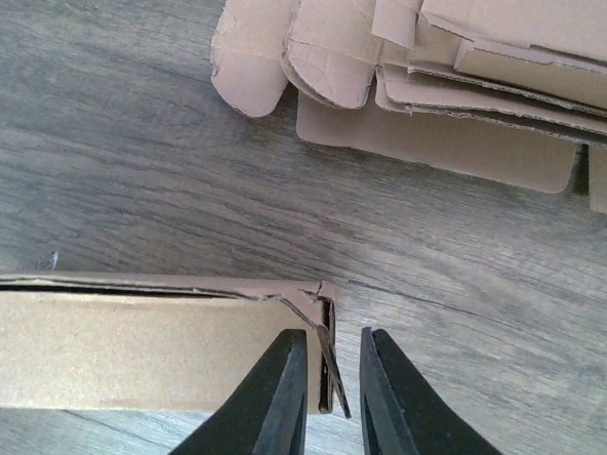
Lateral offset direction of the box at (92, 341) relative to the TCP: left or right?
left
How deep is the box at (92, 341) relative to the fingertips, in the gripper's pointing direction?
roughly 1.0 in
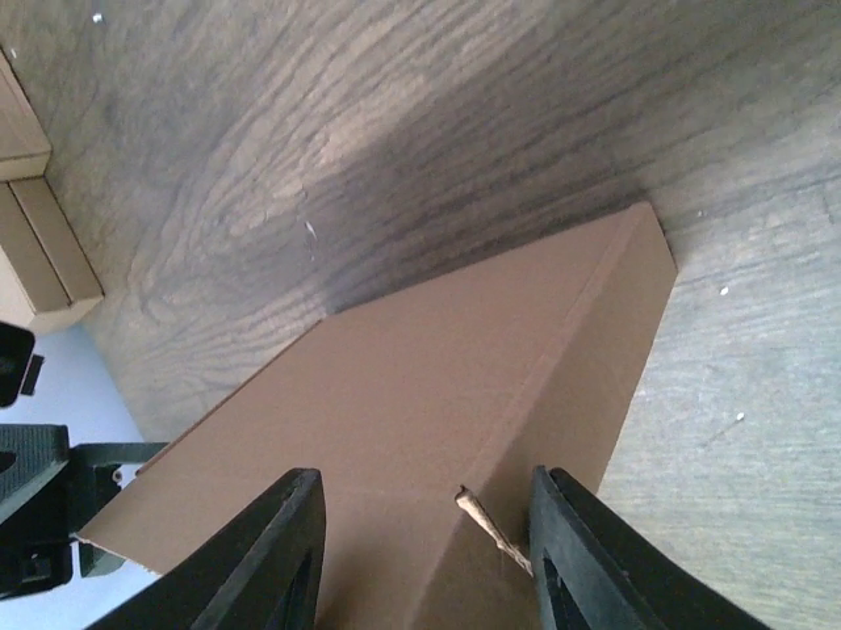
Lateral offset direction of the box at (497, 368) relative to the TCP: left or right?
right
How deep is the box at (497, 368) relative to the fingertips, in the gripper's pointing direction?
roughly 1.4 in
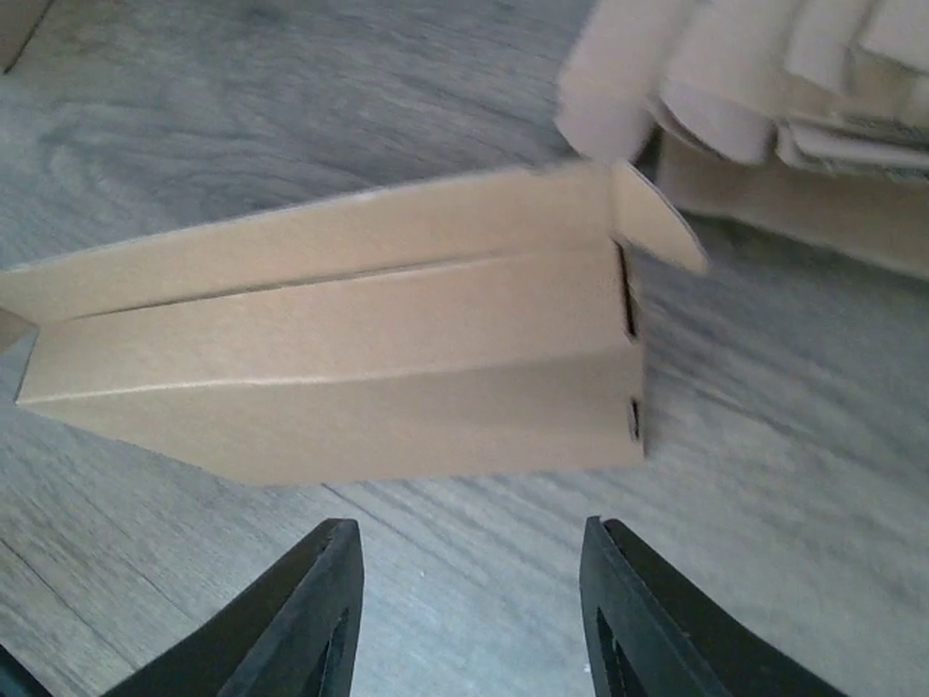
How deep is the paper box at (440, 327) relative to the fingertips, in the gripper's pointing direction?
roughly 2.6 in
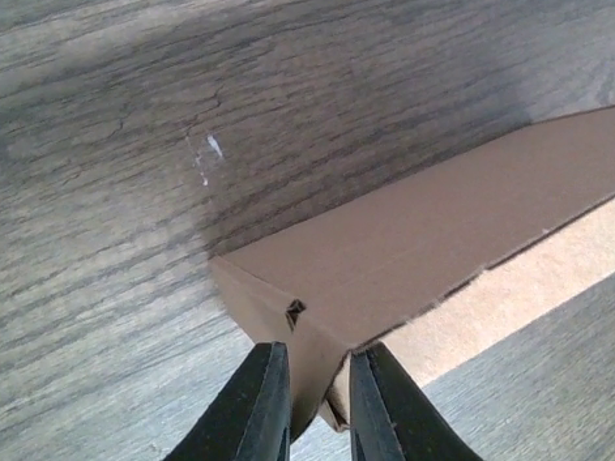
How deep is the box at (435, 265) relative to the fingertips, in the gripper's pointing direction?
roughly 1.4 in
